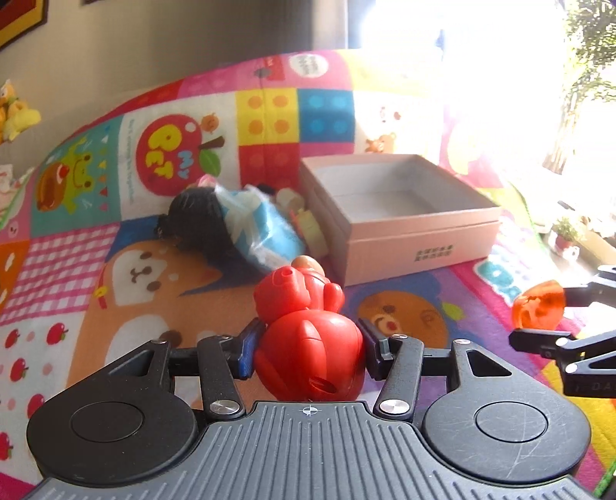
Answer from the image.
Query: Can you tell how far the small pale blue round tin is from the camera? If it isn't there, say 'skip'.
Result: skip
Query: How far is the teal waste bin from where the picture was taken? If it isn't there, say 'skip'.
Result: skip
